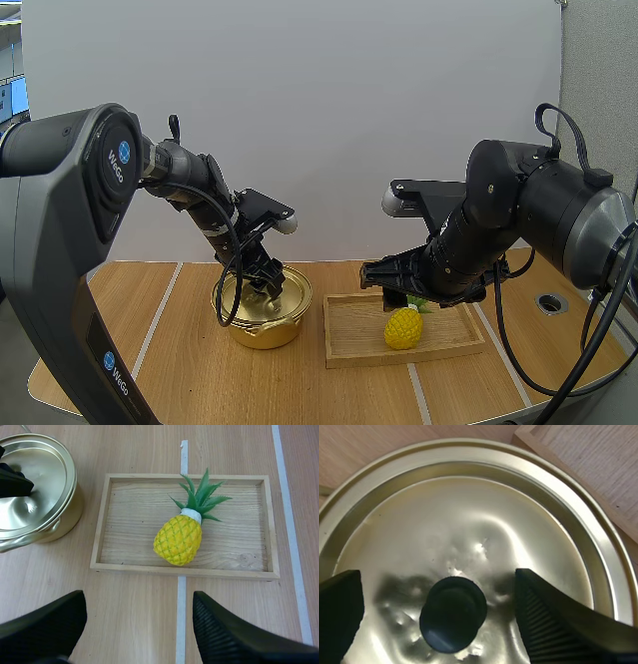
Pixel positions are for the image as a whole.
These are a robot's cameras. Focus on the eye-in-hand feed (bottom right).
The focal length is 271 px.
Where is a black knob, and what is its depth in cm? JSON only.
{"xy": [453, 614], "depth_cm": 10.1}
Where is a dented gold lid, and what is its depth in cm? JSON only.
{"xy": [447, 522], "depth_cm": 13.6}
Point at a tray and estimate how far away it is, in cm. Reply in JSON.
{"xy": [628, 438], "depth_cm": 20.1}
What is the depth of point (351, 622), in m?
0.107
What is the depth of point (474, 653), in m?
0.122
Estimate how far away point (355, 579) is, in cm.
11.2
